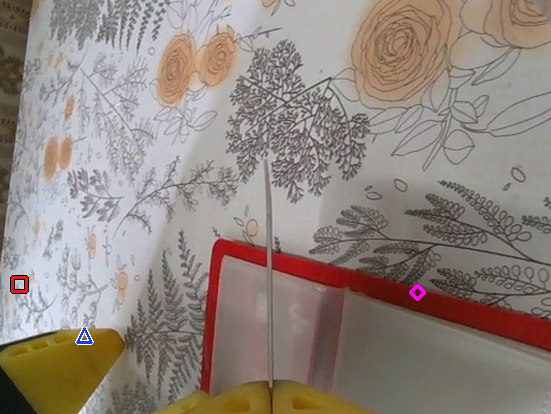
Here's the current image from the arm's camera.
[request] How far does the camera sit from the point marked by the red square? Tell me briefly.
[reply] 17.9 inches from the camera.
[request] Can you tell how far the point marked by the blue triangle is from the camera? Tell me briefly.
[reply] Looks like 9.9 inches.
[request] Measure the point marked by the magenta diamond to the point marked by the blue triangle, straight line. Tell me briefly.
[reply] About 7.7 inches apart.
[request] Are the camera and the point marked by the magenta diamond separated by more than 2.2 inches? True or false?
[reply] True.
